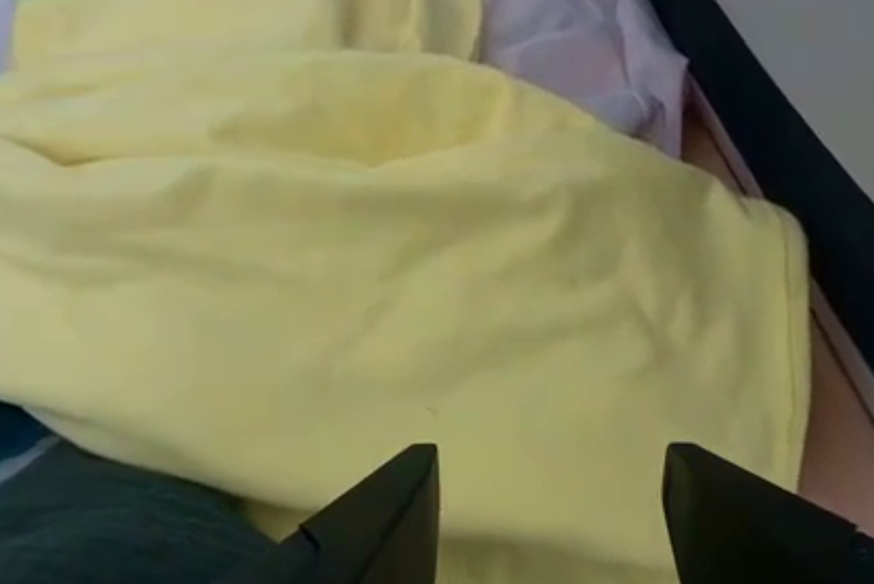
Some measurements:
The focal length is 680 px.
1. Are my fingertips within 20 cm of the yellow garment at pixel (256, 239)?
yep
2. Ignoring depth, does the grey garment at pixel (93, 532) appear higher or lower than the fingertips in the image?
lower
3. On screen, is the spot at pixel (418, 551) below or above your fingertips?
below
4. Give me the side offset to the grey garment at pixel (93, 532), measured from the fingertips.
11.4 cm left
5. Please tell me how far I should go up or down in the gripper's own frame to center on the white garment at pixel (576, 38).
8.4 cm up
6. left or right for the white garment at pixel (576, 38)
right
